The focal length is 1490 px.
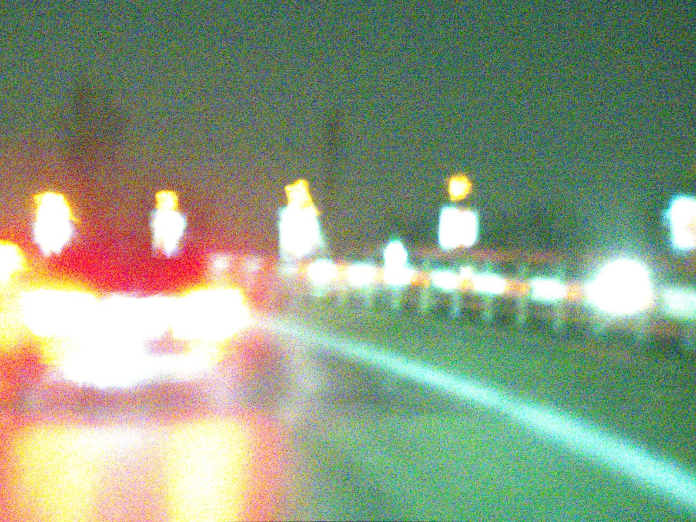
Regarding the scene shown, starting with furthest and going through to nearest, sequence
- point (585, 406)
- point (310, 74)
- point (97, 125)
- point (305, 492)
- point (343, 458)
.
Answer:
point (97, 125) > point (310, 74) > point (585, 406) > point (343, 458) > point (305, 492)

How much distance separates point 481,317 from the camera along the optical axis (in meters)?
25.0

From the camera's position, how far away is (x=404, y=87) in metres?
25.1

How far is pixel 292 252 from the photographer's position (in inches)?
1281

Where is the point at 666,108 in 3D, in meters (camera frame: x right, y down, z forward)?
(3.72, -1.78, 17.44)

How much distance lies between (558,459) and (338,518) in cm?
238

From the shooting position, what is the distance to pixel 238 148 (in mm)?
32501

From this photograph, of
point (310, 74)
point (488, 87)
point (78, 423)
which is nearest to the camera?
point (78, 423)

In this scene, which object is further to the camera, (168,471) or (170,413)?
(170,413)

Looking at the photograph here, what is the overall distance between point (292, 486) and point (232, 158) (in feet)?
103

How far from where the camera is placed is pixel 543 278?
21.4 metres

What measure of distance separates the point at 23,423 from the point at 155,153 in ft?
93.9

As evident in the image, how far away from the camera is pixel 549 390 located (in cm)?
1365

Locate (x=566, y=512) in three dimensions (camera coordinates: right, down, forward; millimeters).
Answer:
(1153, 1321, 7891)

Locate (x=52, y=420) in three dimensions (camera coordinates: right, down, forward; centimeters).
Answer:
(-228, 122, 1153)

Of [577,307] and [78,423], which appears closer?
[78,423]

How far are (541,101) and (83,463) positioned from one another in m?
16.7

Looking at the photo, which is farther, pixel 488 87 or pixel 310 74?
pixel 310 74

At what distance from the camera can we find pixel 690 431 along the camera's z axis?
11.0 meters

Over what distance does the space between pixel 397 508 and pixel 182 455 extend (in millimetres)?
2195

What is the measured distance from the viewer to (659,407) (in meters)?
12.4

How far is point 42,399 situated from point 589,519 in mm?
5411

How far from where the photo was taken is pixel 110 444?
10362 mm
